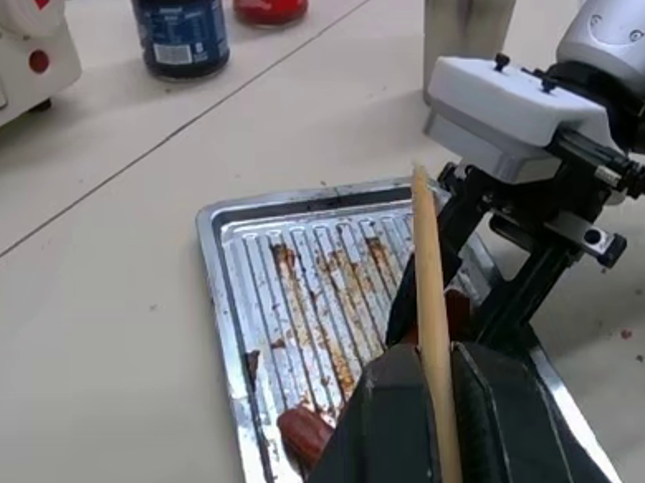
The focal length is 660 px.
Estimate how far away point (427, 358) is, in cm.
9.4
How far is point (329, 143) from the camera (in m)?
0.400
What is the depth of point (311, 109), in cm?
42.3
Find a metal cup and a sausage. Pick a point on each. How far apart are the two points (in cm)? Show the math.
Metal cup: at (468, 17), depth: about 40.0 cm
Sausage: at (308, 432), depth: about 25.0 cm
Difference across the image: about 24.4 cm
Depth difference = 40.0 - 25.0 = 15.0 cm
Distance = sqrt(difference across the image^2 + depth difference^2) = sqrt(24.4^2 + 15.0^2) = 28.6 cm
